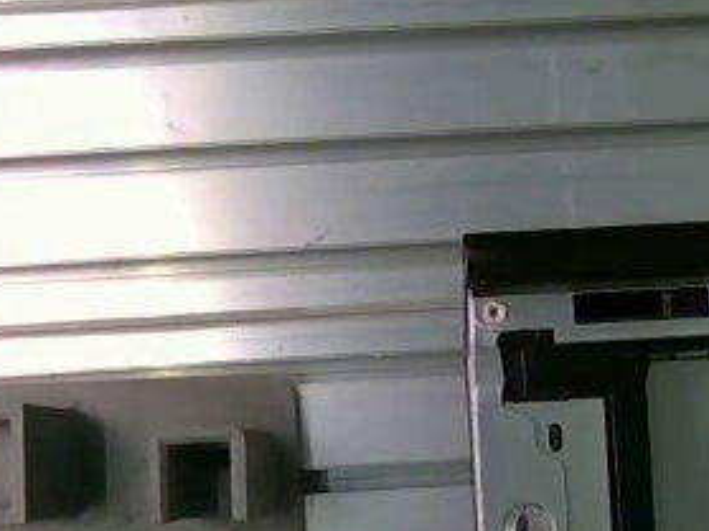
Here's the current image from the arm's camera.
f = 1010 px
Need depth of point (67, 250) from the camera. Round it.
Point (67, 250) sits about 38cm away.

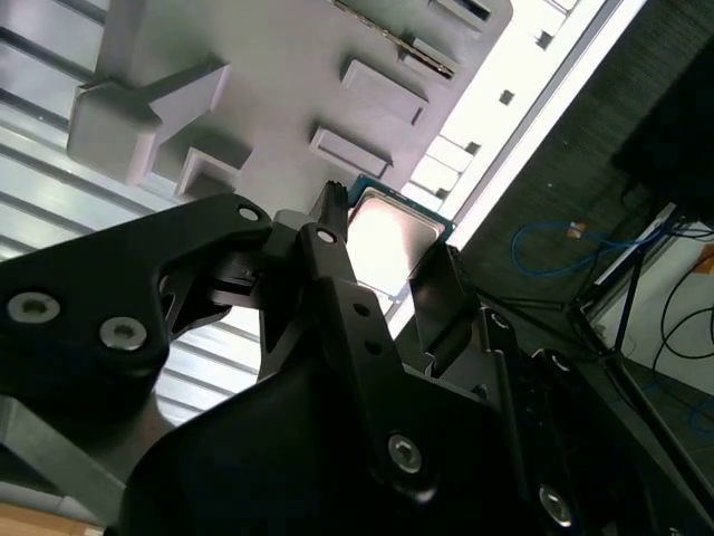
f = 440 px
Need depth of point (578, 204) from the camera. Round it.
Point (578, 204) sits about 126cm away.

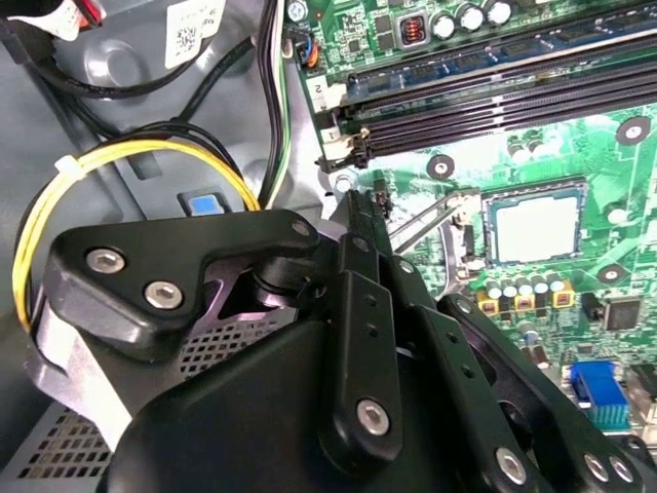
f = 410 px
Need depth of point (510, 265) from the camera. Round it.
Point (510, 265) sits about 20cm away.

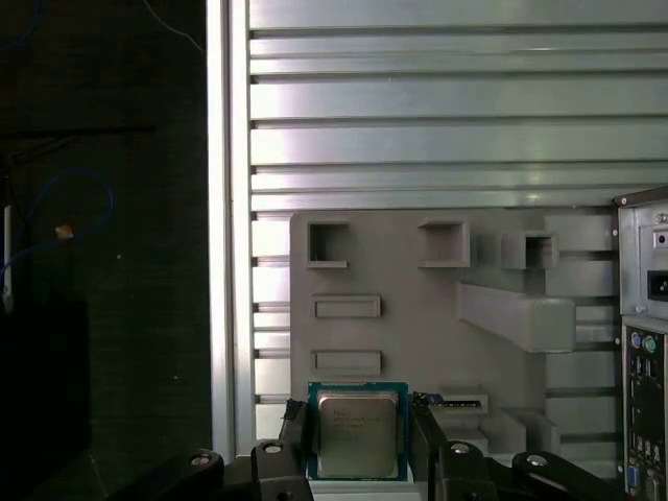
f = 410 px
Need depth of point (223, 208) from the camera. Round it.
Point (223, 208) sits about 36cm away.

